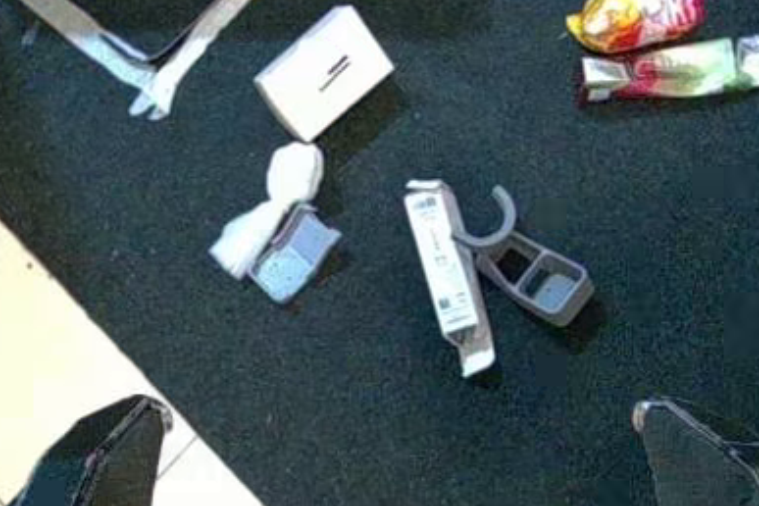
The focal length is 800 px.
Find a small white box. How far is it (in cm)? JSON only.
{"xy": [336, 63], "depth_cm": 67.9}
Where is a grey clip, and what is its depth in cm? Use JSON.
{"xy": [540, 279], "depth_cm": 64.7}
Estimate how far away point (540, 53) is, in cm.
69.7
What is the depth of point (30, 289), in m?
0.774
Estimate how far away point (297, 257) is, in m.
0.704
